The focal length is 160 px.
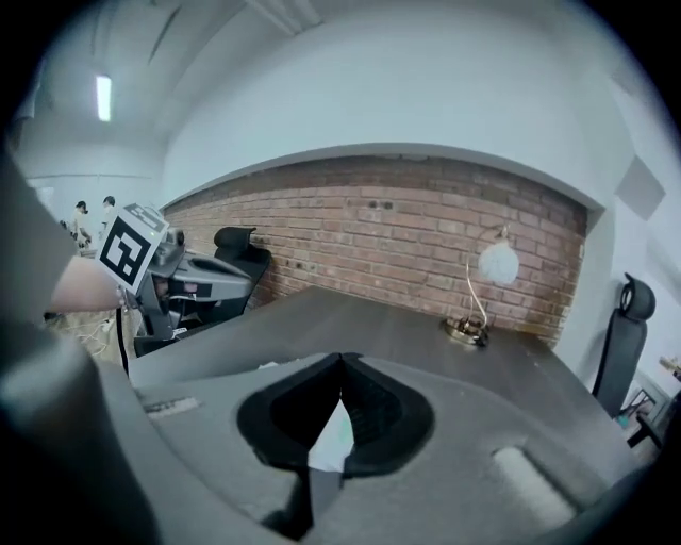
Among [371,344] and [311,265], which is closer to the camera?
[371,344]

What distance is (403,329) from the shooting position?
53.7 centimetres

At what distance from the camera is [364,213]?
744 millimetres

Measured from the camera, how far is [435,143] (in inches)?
17.72

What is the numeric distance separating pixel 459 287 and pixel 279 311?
0.76 meters

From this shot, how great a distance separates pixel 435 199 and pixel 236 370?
2.912 feet

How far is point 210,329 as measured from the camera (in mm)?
373

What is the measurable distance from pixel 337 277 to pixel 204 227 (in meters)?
1.67

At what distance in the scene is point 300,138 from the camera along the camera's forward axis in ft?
2.17

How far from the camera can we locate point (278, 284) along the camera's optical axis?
103.8cm

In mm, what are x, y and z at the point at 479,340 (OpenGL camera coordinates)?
(481, -234, -439)

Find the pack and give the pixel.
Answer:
[328, 446]

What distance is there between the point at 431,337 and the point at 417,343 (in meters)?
0.07

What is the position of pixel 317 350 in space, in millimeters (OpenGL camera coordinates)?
(-64, -199, -388)

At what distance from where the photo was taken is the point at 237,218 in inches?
44.64

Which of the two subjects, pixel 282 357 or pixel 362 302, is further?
pixel 362 302

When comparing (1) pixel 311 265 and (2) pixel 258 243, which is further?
(2) pixel 258 243

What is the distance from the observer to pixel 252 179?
101.2 centimetres
